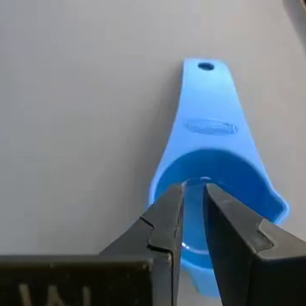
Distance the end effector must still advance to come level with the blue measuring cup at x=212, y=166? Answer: Roughly 1.8 centimeters
